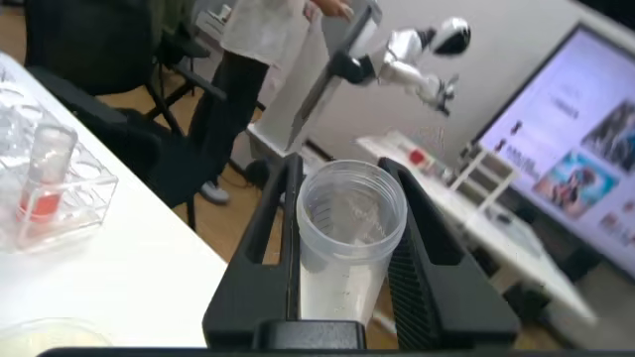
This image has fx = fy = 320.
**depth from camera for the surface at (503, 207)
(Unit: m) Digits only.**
2.60

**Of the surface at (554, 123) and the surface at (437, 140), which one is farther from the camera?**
surface at (437, 140)

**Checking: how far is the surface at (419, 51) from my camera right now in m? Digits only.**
1.72

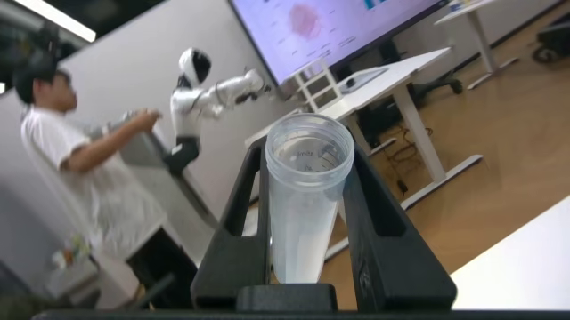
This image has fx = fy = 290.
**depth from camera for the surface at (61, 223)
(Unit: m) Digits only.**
2.83

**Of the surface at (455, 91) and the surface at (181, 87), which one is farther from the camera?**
surface at (455, 91)

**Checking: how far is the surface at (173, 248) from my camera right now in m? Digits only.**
1.30

